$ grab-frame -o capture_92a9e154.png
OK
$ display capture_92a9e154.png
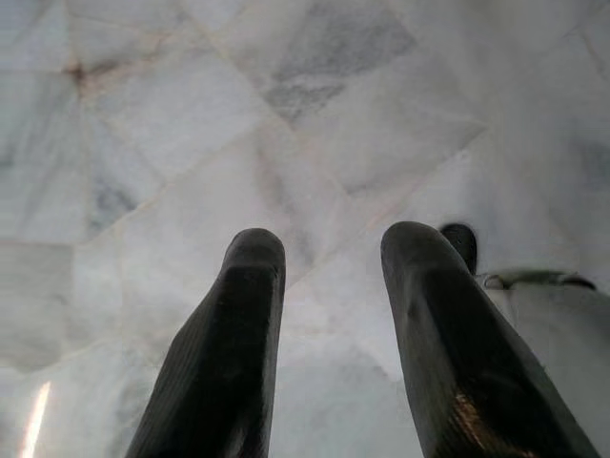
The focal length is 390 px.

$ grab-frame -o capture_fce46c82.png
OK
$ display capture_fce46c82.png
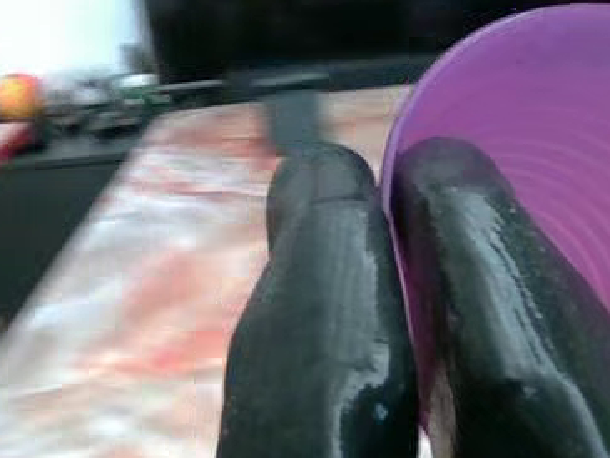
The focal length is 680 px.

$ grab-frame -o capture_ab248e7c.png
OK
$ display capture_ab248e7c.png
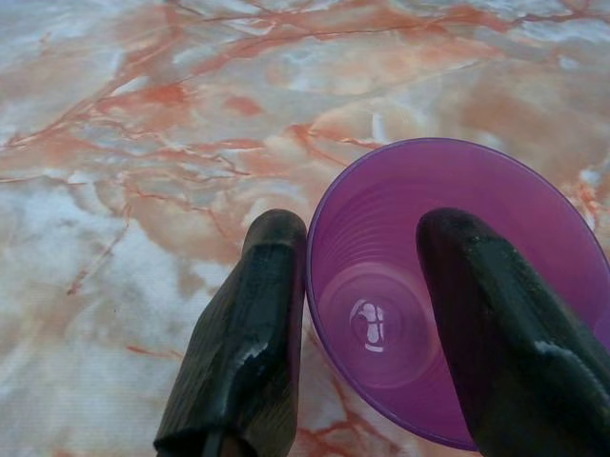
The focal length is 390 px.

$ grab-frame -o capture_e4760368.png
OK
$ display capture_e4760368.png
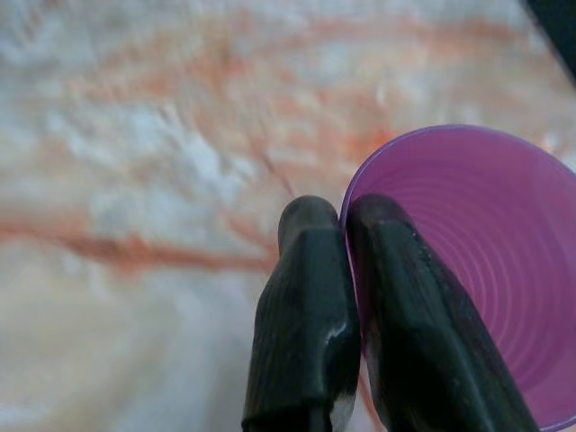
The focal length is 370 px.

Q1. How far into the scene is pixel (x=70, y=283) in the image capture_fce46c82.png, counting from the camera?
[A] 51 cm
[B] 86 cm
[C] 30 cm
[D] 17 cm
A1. A

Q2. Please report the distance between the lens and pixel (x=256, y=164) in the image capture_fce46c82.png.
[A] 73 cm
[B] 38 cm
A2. A

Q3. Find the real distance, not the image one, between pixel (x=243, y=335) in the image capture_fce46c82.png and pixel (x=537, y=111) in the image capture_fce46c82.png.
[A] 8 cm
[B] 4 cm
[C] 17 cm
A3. A

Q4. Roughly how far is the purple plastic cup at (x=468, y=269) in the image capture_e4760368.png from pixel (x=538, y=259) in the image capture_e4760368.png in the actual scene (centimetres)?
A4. 2 cm.

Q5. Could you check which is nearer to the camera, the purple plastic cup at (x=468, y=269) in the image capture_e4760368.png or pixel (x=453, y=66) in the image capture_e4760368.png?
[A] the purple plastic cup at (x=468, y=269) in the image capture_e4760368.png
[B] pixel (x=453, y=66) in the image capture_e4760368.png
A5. A

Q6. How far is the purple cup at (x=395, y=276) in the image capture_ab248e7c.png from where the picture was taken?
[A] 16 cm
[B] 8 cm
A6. A

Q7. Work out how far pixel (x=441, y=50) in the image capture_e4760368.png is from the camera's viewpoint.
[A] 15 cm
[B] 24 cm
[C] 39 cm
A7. C

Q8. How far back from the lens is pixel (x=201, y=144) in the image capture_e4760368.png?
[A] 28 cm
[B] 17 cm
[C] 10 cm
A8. A

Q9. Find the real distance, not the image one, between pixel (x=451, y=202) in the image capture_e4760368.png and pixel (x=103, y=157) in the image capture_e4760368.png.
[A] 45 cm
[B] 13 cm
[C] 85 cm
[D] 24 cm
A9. D

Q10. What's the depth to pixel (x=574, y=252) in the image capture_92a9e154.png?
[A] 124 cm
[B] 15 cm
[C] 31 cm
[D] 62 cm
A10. D

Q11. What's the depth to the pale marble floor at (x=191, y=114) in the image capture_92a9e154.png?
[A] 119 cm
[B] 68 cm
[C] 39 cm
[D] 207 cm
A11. B

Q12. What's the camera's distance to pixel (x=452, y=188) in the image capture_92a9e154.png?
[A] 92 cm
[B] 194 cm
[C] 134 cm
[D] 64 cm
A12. D

